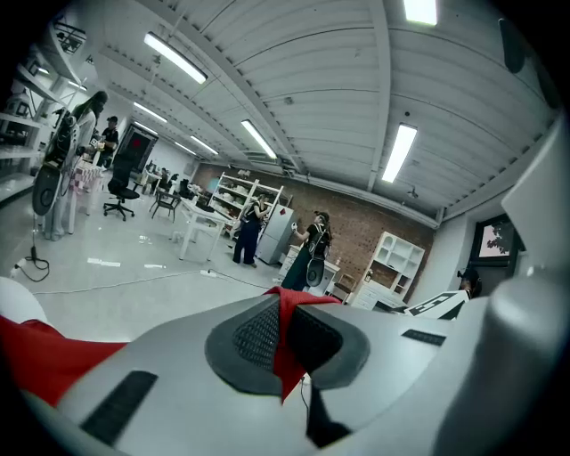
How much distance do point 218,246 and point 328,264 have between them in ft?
7.80

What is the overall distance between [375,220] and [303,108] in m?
2.62

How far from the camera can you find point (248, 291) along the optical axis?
1.76 m

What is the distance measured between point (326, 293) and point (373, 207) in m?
2.22

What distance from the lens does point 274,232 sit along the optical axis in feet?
10.45

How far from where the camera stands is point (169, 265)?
54.19 inches

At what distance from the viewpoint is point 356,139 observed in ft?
5.58

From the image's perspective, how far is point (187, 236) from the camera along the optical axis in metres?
1.61

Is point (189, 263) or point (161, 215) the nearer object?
point (189, 263)

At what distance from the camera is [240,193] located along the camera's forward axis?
3.90 meters

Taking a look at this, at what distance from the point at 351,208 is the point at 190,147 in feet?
19.32

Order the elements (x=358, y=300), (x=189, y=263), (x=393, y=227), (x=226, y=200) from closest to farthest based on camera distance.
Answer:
(x=189, y=263) < (x=358, y=300) < (x=393, y=227) < (x=226, y=200)

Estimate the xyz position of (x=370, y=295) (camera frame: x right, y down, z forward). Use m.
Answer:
(1.659, 1.139, 2.006)

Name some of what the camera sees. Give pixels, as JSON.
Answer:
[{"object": "cloth", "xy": [288, 306]}]

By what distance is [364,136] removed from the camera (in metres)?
1.56

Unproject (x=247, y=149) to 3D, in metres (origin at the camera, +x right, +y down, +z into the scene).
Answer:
(-0.984, -2.595, 3.745)

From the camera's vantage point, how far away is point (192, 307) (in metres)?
1.03

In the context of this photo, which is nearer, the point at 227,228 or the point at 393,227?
the point at 393,227
